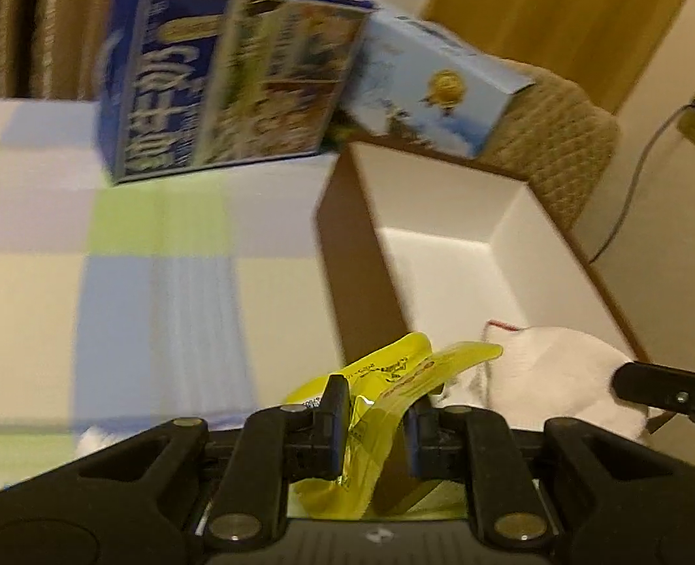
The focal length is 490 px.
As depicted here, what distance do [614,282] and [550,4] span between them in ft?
1.869

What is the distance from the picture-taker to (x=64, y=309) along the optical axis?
1.185ft

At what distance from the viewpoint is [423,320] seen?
0.501 meters

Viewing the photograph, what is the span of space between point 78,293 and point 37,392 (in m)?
0.102

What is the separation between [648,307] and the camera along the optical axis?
83.0 cm

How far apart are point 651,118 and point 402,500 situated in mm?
889

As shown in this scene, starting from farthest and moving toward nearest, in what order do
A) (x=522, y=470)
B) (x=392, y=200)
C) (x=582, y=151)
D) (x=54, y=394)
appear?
(x=582, y=151)
(x=392, y=200)
(x=54, y=394)
(x=522, y=470)

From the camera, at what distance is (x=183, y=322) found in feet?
1.315

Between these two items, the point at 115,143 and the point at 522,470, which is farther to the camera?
the point at 115,143

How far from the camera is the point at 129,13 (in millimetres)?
361

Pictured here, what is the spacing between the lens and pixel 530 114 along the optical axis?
0.758 m

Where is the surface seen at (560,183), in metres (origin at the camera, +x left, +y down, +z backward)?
(-0.419, -0.194, -0.884)

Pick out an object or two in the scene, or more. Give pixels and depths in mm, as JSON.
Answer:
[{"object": "cloth", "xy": [554, 371], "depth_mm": 225}, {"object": "checked tablecloth", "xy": [64, 260], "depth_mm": 394}, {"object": "crumpled yellow packet", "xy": [391, 377], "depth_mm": 154}, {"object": "white-lined box", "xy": [548, 253], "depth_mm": 530}, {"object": "dark blue carton", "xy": [234, 70], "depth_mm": 466}, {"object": "light blue carton", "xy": [430, 90], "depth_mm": 560}]

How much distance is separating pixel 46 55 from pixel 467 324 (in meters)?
1.440

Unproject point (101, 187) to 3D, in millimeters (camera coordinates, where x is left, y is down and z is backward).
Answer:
(267, -101, -473)

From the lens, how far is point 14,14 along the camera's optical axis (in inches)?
40.02

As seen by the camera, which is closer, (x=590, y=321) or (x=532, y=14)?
(x=590, y=321)

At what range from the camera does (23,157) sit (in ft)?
1.497
